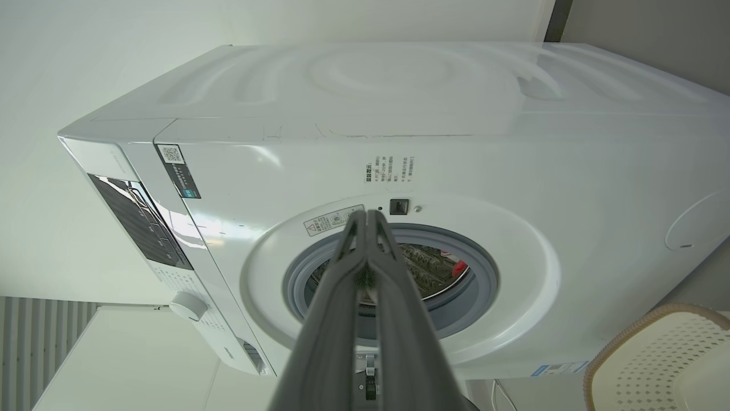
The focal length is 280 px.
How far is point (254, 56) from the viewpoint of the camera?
535mm

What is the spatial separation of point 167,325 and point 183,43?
3.857 feet

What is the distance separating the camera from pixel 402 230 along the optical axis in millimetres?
356

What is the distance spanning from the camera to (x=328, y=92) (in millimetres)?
360

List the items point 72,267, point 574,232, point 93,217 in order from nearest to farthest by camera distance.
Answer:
1. point 574,232
2. point 93,217
3. point 72,267

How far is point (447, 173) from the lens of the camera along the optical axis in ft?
0.917

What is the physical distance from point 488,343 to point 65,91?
4.101 feet

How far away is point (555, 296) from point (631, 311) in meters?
0.179

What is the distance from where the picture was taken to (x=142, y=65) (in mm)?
720

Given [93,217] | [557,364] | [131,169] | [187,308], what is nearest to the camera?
[131,169]

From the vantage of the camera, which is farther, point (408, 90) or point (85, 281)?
point (85, 281)

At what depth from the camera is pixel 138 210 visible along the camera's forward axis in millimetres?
325

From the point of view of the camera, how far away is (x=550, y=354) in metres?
0.558

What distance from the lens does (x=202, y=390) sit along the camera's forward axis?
1.043 meters

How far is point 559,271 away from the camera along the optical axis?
37.9 centimetres

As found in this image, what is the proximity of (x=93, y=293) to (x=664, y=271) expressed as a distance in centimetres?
195.5

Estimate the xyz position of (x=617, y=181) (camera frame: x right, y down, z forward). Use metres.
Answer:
(0.269, -0.023, 0.287)

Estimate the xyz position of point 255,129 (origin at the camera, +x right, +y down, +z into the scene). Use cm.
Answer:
(-10.5, -7.2, 27.2)

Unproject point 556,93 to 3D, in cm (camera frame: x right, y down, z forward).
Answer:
(24.8, -14.0, 35.3)

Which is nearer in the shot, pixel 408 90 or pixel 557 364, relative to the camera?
pixel 408 90

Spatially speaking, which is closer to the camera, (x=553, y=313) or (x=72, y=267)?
(x=553, y=313)

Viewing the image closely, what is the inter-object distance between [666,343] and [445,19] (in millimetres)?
781

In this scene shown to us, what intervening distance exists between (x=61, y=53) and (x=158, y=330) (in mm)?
1113
